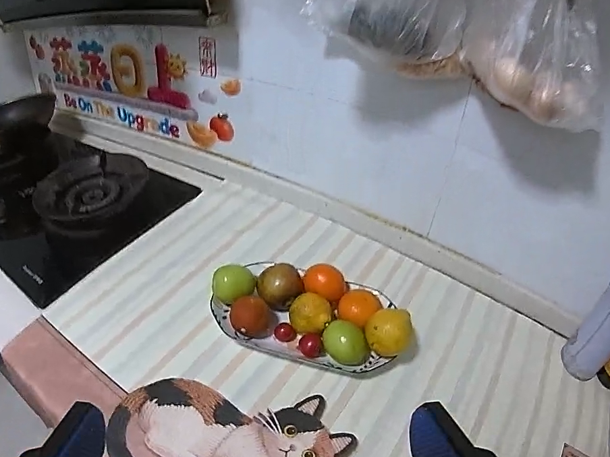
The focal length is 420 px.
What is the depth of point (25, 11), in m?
0.77
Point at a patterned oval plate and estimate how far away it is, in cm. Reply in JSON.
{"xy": [284, 349], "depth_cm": 55.6}
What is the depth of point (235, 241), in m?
0.73
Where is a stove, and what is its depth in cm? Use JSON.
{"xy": [44, 255], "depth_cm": 69.9}
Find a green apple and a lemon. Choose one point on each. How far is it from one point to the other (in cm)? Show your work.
Green apple: pixel (231, 282), depth ≈ 57.0 cm
Lemon: pixel (389, 331), depth ≈ 49.8 cm
Difference in the image plane ≈ 20.9 cm
Depth difference = 57.0 − 49.8 = 7.2 cm
Straight-line distance = √(difference in the image plane² + depth difference²) = √(20.9² + 7.2²) = 22.1 cm
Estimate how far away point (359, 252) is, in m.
0.71
